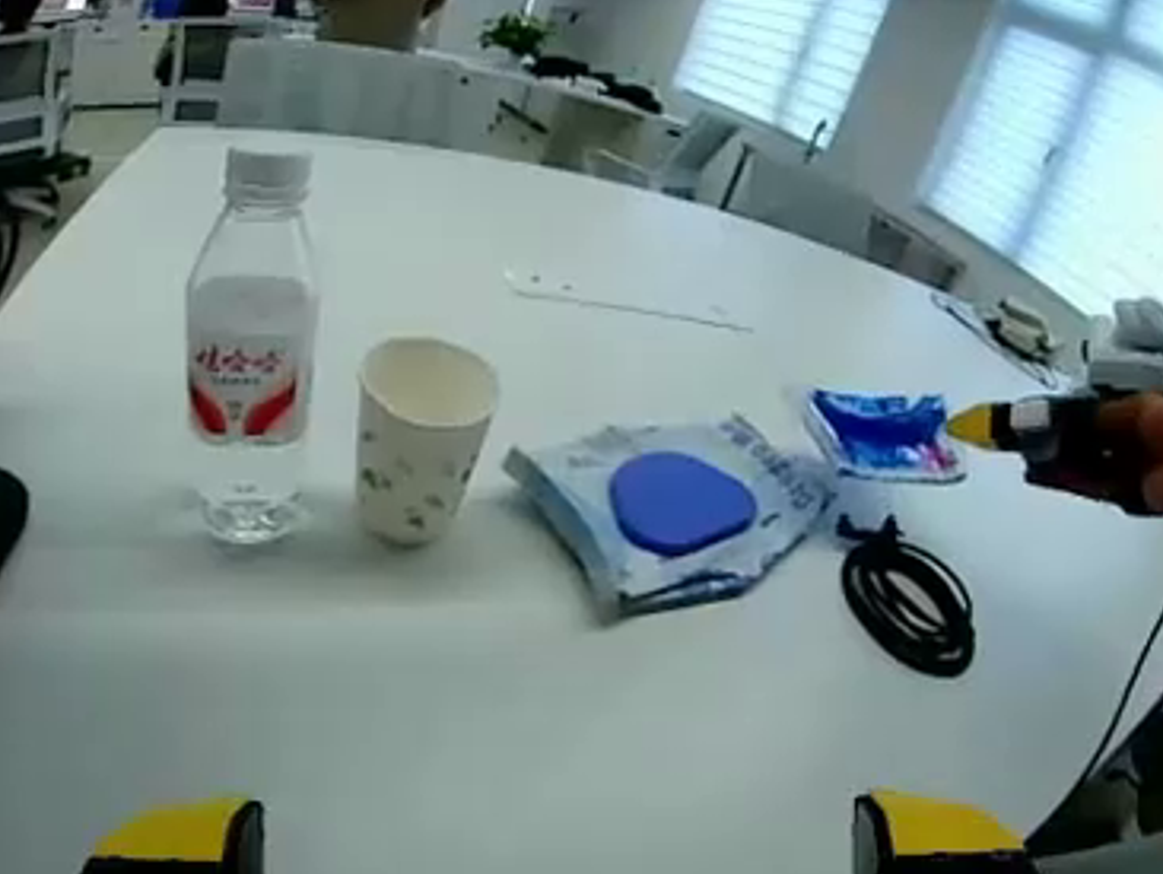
In a smallest-to-largest lineup, would putting the blue tissue pack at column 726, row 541 before the blue disc be a mistake?
yes
Which direction, left or right, should a viewer glance to move from the blue tissue pack over to the paper cup in this picture?
left
Is the arm less likely to bump nearby things while moving the blue tissue pack than while moving the paper cup?
no
To keep a tool well away from the paper cup, on which side of the blue disc should it wait, right or left in the image?
right
